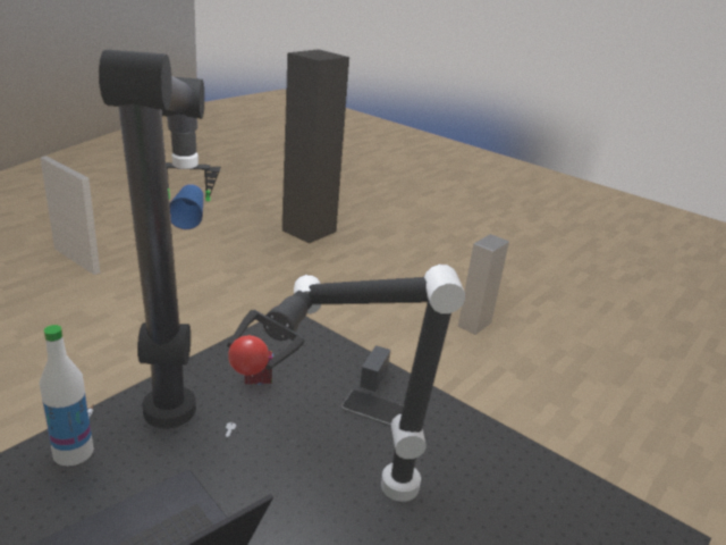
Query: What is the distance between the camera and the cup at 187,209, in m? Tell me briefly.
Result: Somewhere near 1.61 m.
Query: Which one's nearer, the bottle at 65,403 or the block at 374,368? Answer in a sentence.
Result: The bottle is closer to the camera.
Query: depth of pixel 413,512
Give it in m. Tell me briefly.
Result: 1.26 m or so.
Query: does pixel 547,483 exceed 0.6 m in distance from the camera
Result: Yes
